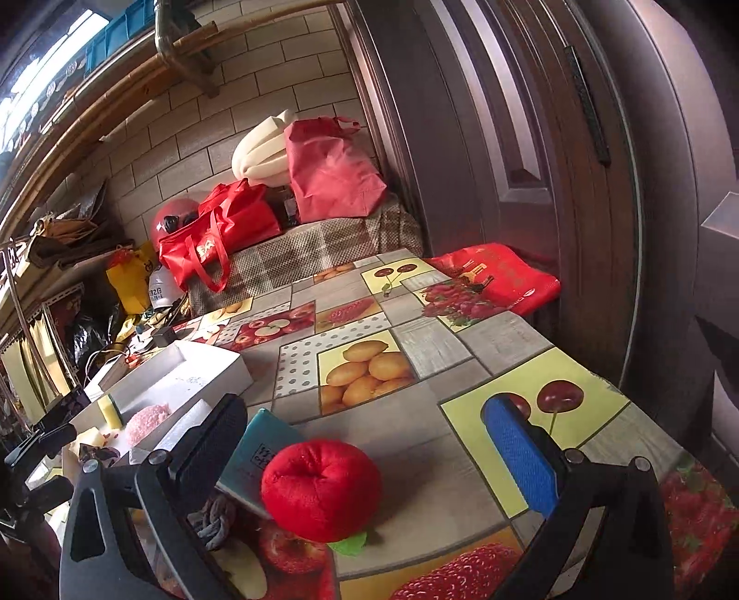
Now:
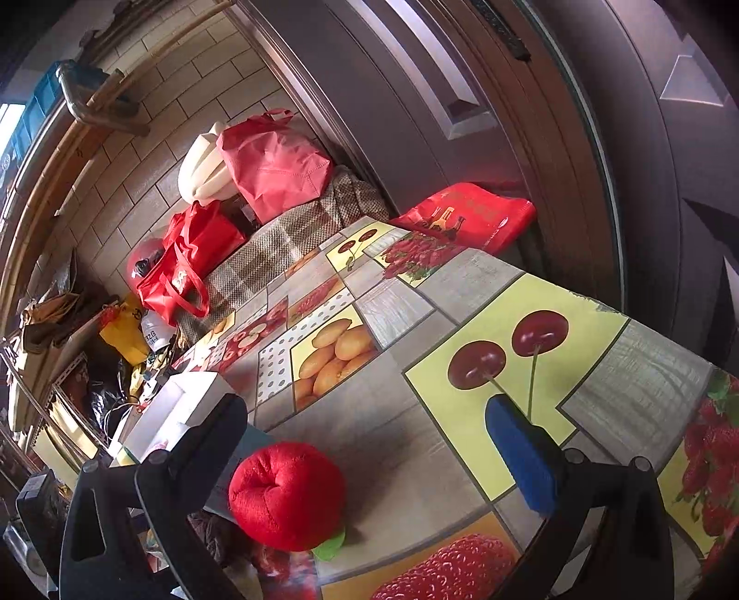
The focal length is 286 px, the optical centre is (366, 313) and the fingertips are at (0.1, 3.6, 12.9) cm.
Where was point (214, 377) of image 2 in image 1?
[236, 357]
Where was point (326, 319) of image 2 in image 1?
[359, 336]
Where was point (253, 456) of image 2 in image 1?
[301, 445]
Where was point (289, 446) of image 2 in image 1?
[337, 444]
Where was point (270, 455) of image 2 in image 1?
[321, 447]
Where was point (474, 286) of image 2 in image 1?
[510, 346]
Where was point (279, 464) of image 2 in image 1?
[333, 458]
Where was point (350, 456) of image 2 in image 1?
[385, 466]
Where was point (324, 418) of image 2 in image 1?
[356, 428]
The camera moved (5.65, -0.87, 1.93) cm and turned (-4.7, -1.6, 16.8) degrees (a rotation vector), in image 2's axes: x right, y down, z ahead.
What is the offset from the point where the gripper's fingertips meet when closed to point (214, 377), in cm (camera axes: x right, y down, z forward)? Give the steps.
In image 1: (236, 357)
Lens distortion: too large to triangulate
Estimated depth ~ 31.4 cm
Right of the camera ~ -18.9 cm
Down from the camera ~ 8.0 cm
From the fingertips = (right, down, depth) - fingertips = (-18.9, 8.0, 31.4) - (0.1, 3.6, 12.9) = (-19.0, 4.4, 18.5) cm
Between the fingers? no
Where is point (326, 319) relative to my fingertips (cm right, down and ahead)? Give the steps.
In image 1: (359, 336)
Lens distortion: small
Without the rotation = (359, 336) rotated by (4.7, 1.6, -16.8) degrees = (370, 313)
Shift in x = 370 - 326 = 44 px
Pixels from centre = 370 - 366 = 4 px
Depth = (focal length * move right - pixels from centre * move ahead) / shift = (286 * 5.65 - 4 * 1.93) / 44 = (1615.9 - 7.72) / 44 = 1608.18 / 44 = 36.5 cm
Right of the camera = (x - centre x) * depth / focal length = (326 - 366) * 36.5 / 286 = -5.1 cm
Down from the camera = (y - centre y) * depth / focal length = (319 - 313) * 36.5 / 286 = 0.8 cm
From the fingertips = (right, down, depth) - fingertips = (-5.1, 0.8, 36.5) - (0.1, 3.6, 12.9) = (-5.2, -2.8, 23.6) cm
Between the fingers? no
